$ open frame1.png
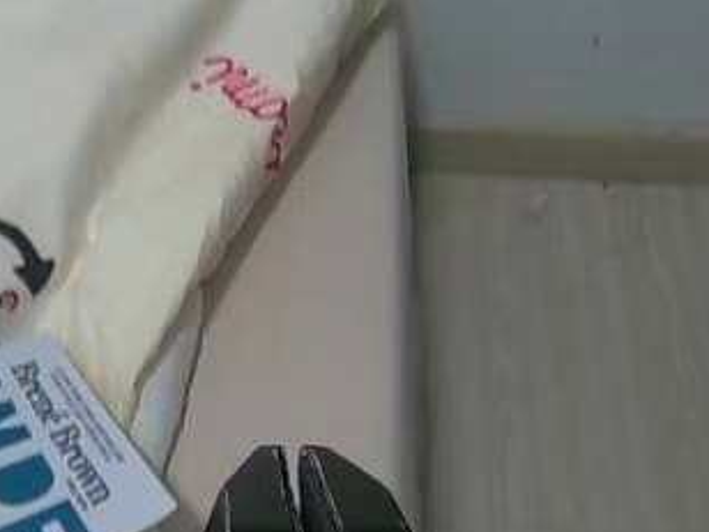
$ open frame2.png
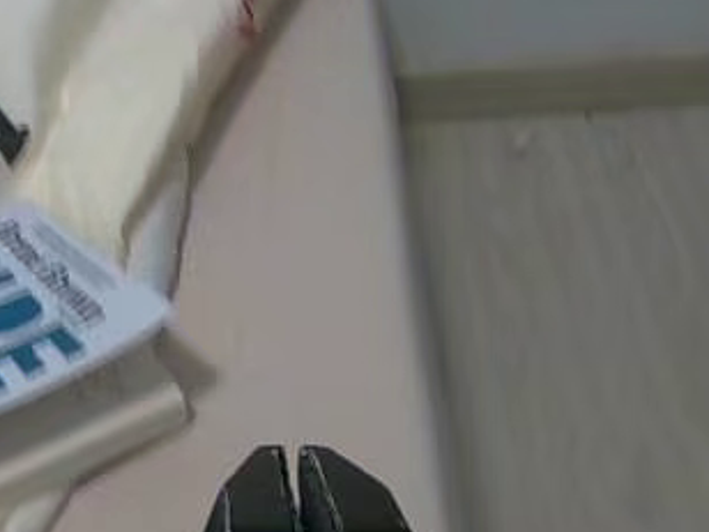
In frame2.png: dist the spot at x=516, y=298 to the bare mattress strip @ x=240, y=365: 584 mm
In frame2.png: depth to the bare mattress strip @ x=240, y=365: 394 mm
